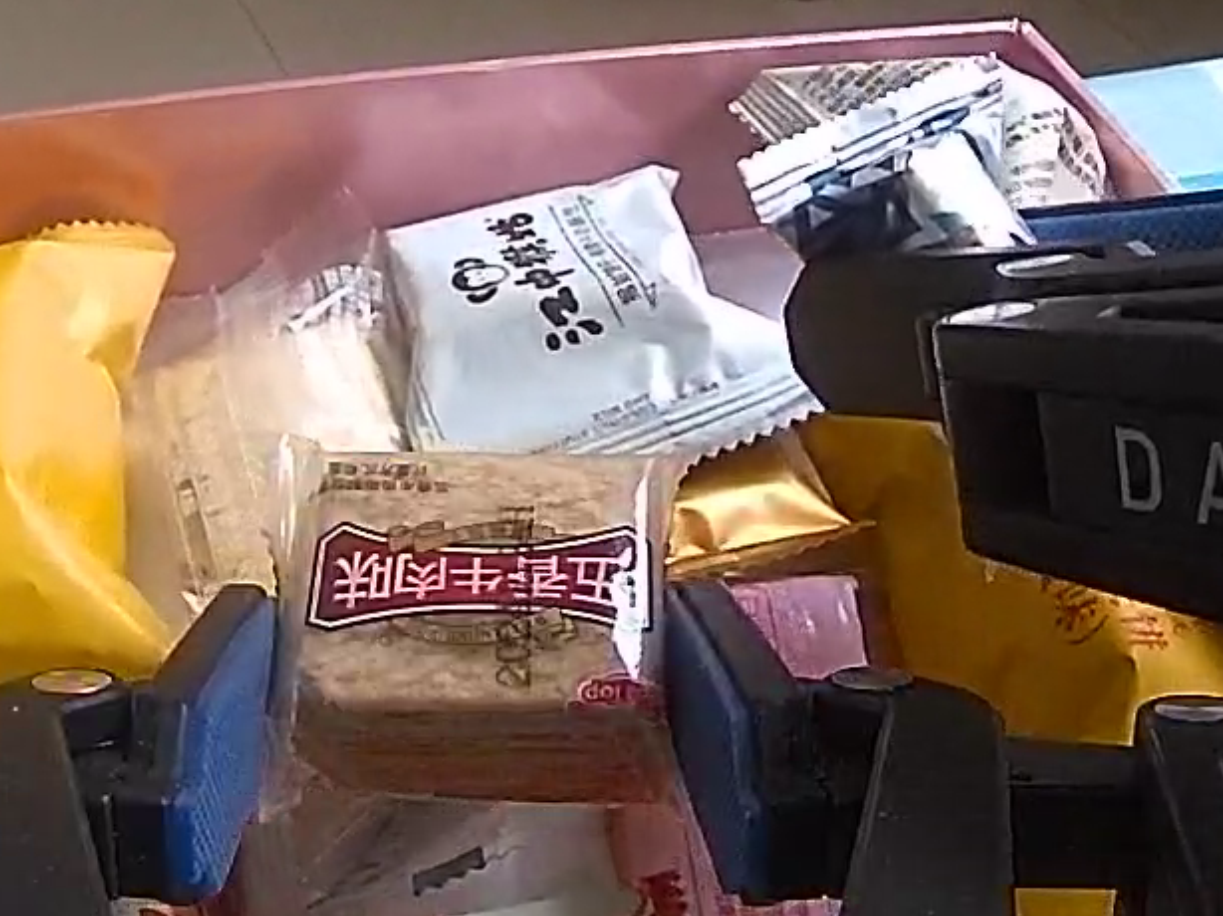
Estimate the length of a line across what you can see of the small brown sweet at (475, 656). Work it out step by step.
True size ≈ 3.5 cm
Endpoints: (473, 799), (480, 456)
Size in pixels = sqrt((480 - 473)^2 + (799 - 456)^2) = 343 px
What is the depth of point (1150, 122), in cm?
34.4
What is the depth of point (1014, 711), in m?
0.170
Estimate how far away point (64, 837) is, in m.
0.078
